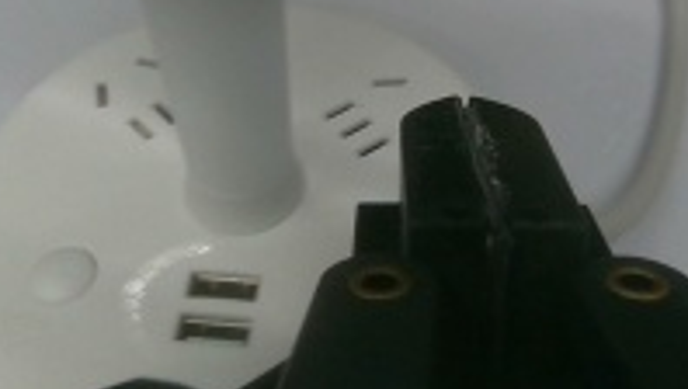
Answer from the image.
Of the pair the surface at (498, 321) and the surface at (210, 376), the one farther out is the surface at (210, 376).
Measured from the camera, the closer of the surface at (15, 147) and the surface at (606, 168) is the surface at (15, 147).
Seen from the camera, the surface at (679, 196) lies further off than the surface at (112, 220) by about 1.6 inches.
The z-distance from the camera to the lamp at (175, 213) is 6.1 inches.
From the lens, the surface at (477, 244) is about 3.1 inches away.
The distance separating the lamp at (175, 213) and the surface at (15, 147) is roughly 1.6 inches.
